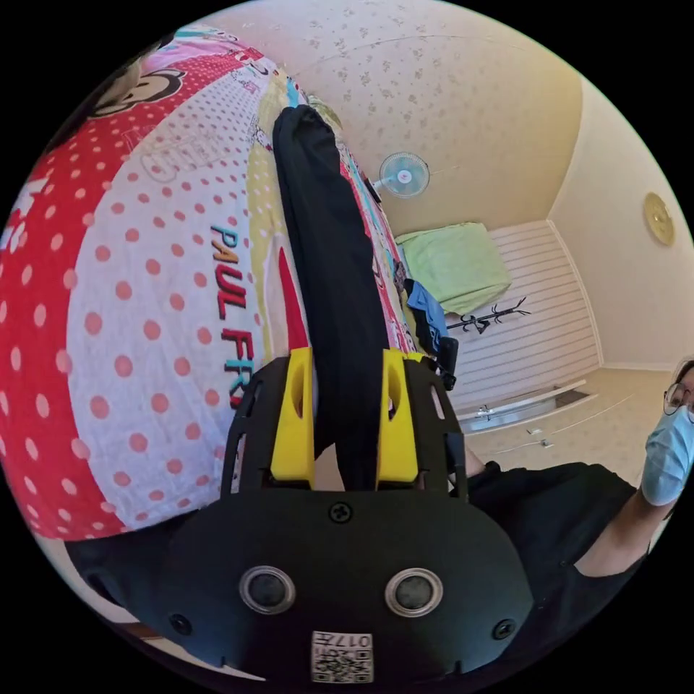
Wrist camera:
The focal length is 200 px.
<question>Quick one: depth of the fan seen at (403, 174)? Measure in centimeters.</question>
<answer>103.8 cm from the camera.</answer>
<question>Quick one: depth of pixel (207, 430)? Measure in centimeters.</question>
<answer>8.3 cm from the camera.</answer>
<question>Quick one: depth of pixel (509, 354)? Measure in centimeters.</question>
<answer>191.8 cm from the camera.</answer>
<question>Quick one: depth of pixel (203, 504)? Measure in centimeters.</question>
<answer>8.1 cm from the camera.</answer>
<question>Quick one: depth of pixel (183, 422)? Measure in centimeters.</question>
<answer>7.3 cm from the camera.</answer>
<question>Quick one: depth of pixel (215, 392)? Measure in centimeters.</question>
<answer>9.1 cm from the camera.</answer>
